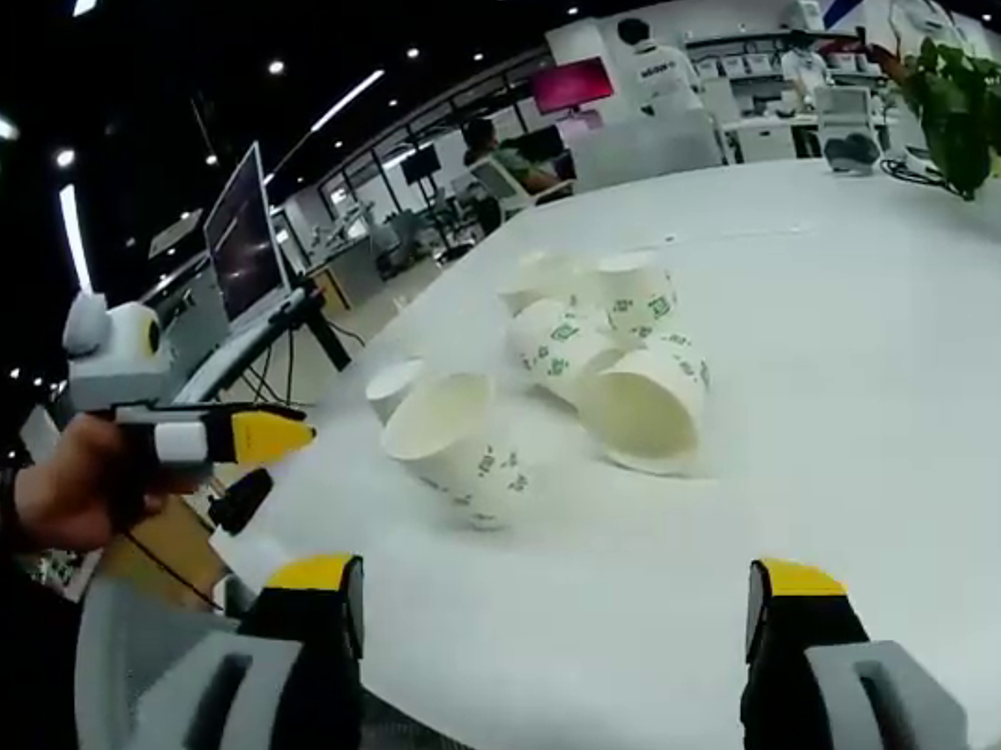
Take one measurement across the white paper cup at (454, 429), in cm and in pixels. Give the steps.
Physical size ~ 9.6 cm
Endpoints: (412, 394), (527, 491)
Size in pixels = sqrt((527 - 412)**2 + (491 - 394)**2) = 150 px
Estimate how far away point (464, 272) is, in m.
0.797
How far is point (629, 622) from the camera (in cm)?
16.0
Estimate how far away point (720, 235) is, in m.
0.504
